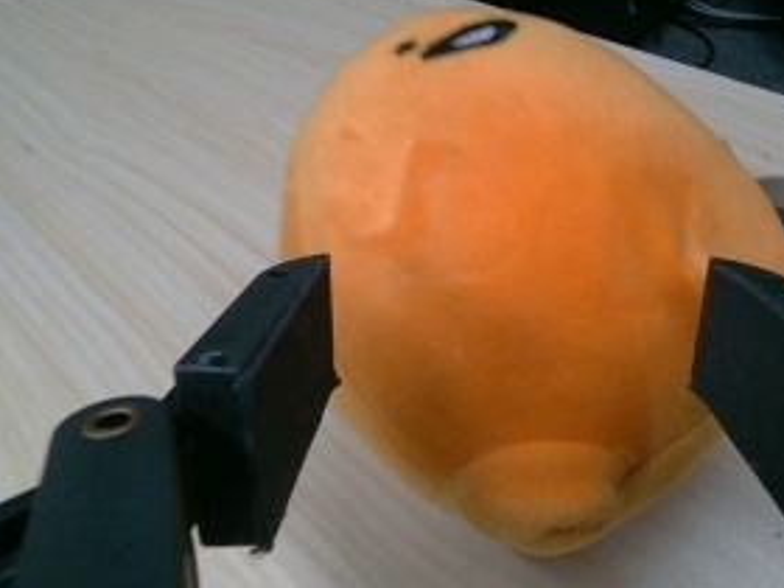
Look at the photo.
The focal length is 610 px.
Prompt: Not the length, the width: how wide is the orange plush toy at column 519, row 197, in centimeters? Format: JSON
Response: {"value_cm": 11.8}

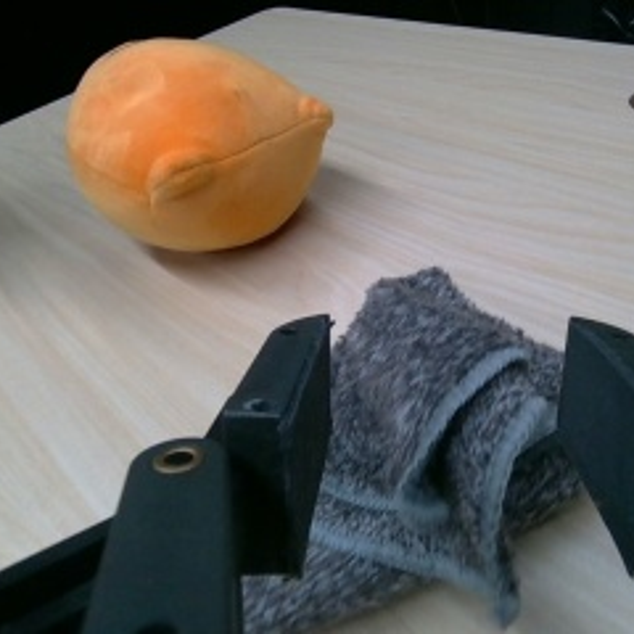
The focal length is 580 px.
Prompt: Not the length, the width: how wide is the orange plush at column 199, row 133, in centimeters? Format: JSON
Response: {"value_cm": 12.5}

